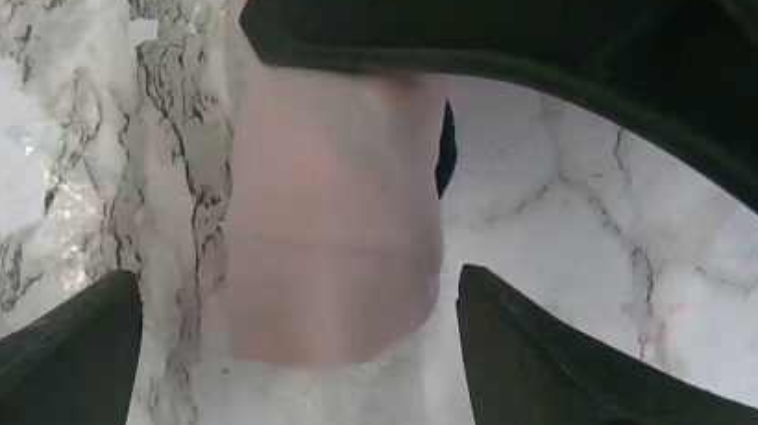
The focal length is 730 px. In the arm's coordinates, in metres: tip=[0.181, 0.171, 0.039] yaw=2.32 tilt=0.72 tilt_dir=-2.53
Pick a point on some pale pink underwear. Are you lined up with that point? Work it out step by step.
Pale pink underwear: at (331, 230)
Spot straight below the gripper: (297, 284)
Gap right in the image ≈ 0.006 m
Gap up in the image ≈ 0.014 m
Image right, in the arm's axes = (cos(yaw), sin(yaw)) = (cos(2.32), sin(2.32)) = (-0.681, 0.732)
Image up, in the arm's axes = (-sin(yaw), cos(yaw)) = (-0.732, -0.681)
Move = gap right × image right + gap up × image up = 0.006 × (-0.681, 0.732) + 0.014 × (-0.732, -0.681) = (-0.014, -0.005) m
Goal = tip + move = (0.181, 0.171) + (-0.014, -0.005) = (0.167, 0.166) m
Distance to move = √((-0.014)² + (-0.005)²) = 0.015 m
Lined up (within 0.02 m)? 0.015 < 0.02, so yes
